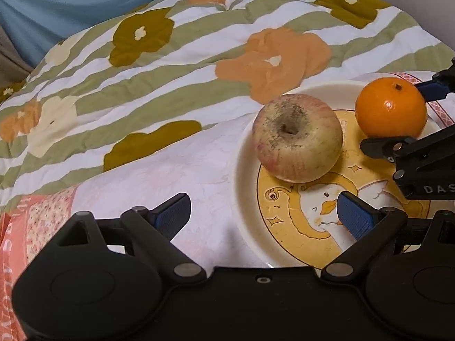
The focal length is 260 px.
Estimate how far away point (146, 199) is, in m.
0.243
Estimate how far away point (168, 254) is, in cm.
6.8
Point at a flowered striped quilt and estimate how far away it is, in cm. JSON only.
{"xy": [150, 77], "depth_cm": 63.1}
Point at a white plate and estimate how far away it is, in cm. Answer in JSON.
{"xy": [290, 224], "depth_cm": 20.7}
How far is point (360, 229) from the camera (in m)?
0.114
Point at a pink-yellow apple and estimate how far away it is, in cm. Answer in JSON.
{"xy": [298, 133], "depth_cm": 18.8}
